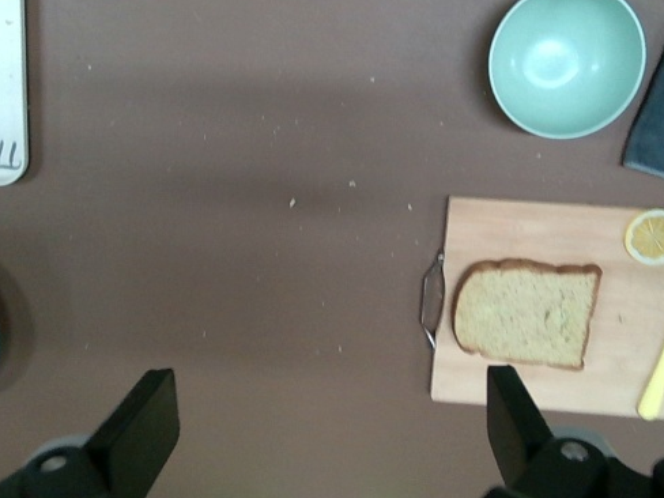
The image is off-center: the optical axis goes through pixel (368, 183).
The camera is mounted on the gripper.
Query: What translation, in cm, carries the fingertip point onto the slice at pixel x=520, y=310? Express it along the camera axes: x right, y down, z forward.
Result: 16.8, 7.2, 37.7
